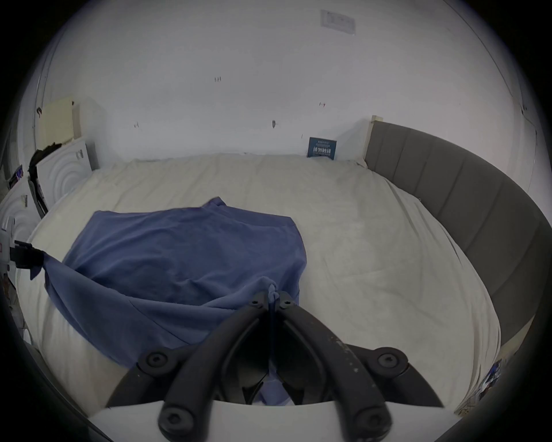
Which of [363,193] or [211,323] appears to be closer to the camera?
[211,323]

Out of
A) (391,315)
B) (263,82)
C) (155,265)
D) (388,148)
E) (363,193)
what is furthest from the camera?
(263,82)

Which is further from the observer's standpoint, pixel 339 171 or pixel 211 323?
pixel 339 171

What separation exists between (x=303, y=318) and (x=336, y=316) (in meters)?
0.177

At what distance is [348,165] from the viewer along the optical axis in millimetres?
823

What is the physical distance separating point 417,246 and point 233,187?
547 mm

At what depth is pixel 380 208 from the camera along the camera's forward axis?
0.433 metres

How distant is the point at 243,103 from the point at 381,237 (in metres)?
0.943

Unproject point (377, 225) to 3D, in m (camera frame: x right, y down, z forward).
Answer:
(0.260, 0.009, 0.370)

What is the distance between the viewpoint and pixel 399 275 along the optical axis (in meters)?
0.254

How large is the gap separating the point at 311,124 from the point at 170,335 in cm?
107.4

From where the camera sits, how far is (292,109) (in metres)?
0.801

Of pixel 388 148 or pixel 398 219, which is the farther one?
pixel 388 148

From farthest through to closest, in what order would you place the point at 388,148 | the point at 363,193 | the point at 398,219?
the point at 388,148 > the point at 363,193 > the point at 398,219

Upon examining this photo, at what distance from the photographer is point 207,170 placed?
0.619 meters

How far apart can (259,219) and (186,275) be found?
0.605 ft

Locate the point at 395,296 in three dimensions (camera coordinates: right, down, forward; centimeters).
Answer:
(21.1, 13.3, 22.0)

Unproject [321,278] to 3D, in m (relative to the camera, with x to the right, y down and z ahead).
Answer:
(0.076, 0.095, 0.256)

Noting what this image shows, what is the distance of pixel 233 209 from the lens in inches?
14.32

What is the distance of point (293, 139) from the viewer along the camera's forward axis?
91.1 centimetres

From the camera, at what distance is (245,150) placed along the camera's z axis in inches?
37.12

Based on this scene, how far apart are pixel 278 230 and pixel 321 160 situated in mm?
684

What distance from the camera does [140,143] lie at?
0.823 meters
